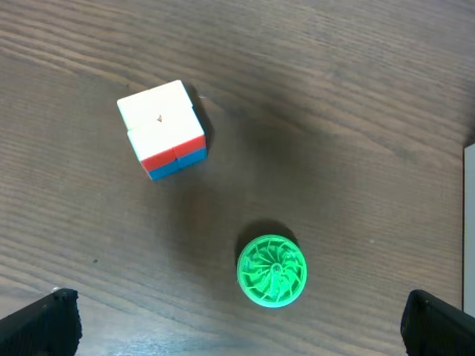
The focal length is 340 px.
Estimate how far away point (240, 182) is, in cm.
28.8
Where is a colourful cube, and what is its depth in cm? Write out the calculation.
Pixel: (165, 132)
Opposite edges: (130, 142), (195, 115)
Span in the image = sqrt((195 - 130)^2 + (142 - 115)^2) = 70 px
True span ≈ 4.9 cm
Distance = focal length * true span / span in the image = 340 * 4.9 / 70 = 23.8 cm
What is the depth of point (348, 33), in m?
0.339
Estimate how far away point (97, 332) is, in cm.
24.7
